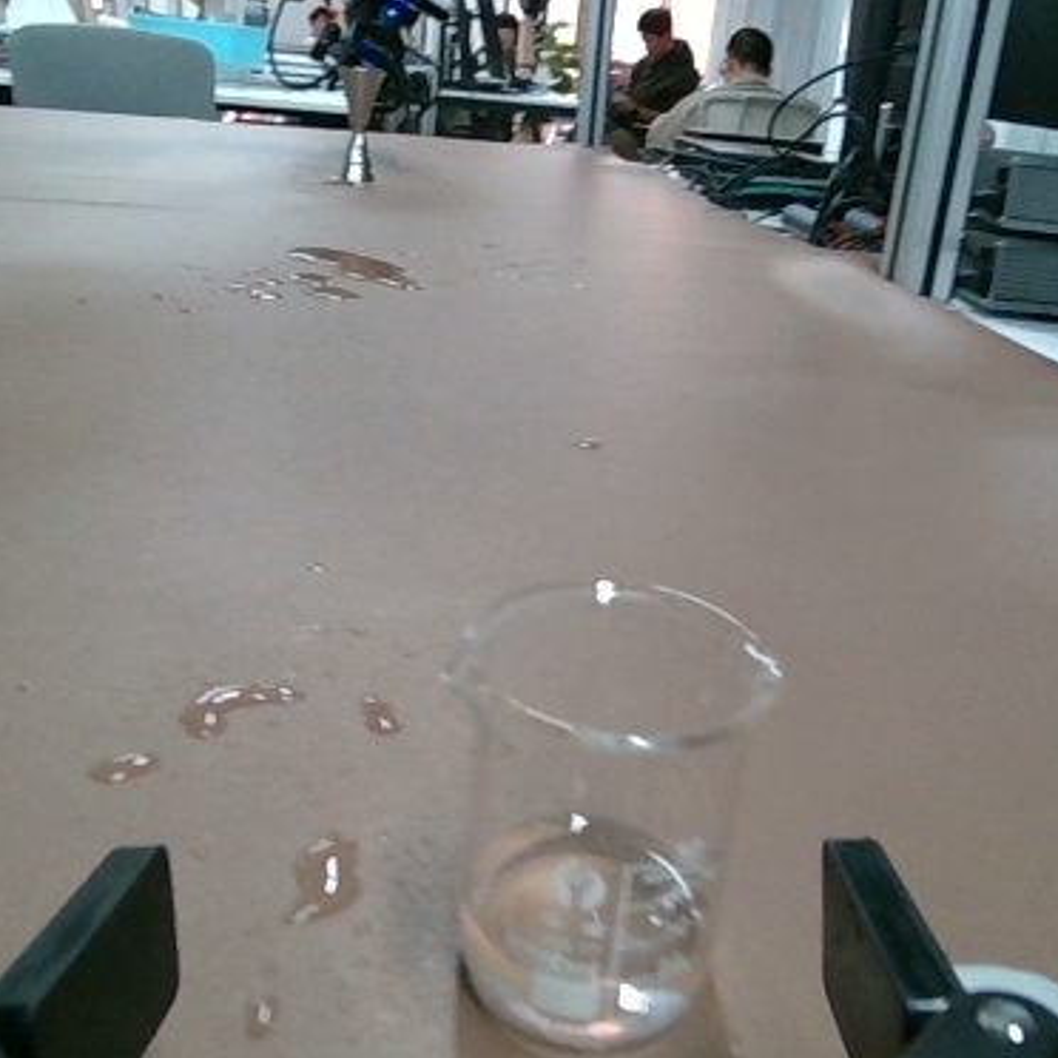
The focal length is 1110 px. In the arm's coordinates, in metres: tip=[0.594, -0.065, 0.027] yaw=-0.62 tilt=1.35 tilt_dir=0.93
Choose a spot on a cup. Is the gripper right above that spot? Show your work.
Cup: at (615, 698)
Going straight down, the gripper lands at: (482, 1042)
Gap right in the picture ≈ 0.019 m
Gap up in the picture ≈ 0.051 m
Picture right, in the arm's axes = (cos(yaw), sin(yaw)) = (cos(-0.62), sin(-0.62)) = (0.814, -0.581)
Picture up, in the arm's axes = (-sin(yaw), cos(yaw)) = (0.581, 0.814)
Move = gap right × picture right + gap up × picture up = 0.019 × (0.814, -0.581) + 0.051 × (0.581, 0.814) = (0.045, 0.030) m
Goal = tip + move = (0.594, -0.065) + (0.045, 0.030) = (0.639, -0.035) m
Distance to move = √(0.045² + 0.030²) = 0.054 m
Lined up (within 0.02 m)? 0.054 ≥ 0.02, so no
